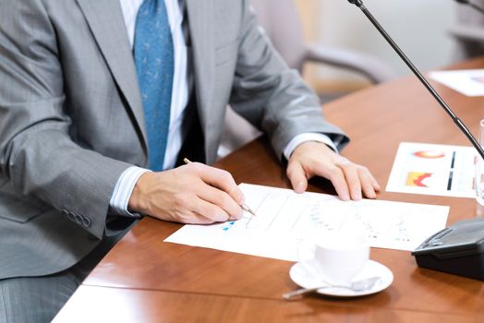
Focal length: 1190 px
Looking at the white coffee cup, how wide is it? In m, please.
Around 0.08 m, I'd say.
length the white shirt cuff seen at (310, 138) please
In m, please.
I make the white shirt cuff seen at (310, 138) about 0.09 m.
Find the depth of the white shirt cuff seen at (310, 138). In m, please.
It's roughly 1.90 m from the lens.
The length of the white saucer is what? In m, please.
Approximately 0.12 m.
What's the overall length of the silver teaspoon? In m, please.
Best guess, 0.12 m.
What depth does the camera see the white coffee cup at? In m, please.
1.39 m from the camera.
